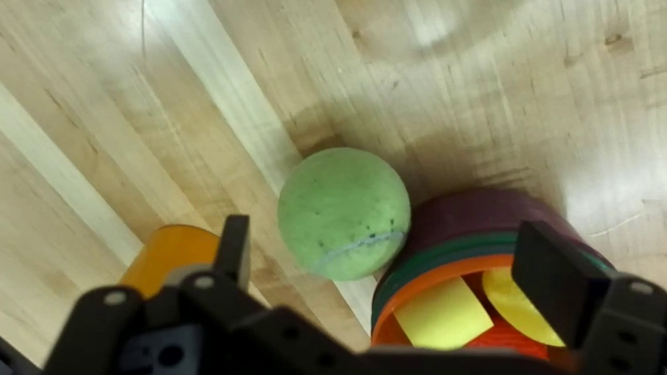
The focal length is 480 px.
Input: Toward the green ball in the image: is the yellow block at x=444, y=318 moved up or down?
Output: up
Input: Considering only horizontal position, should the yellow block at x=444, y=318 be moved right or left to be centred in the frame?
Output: left
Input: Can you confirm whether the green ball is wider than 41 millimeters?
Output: yes
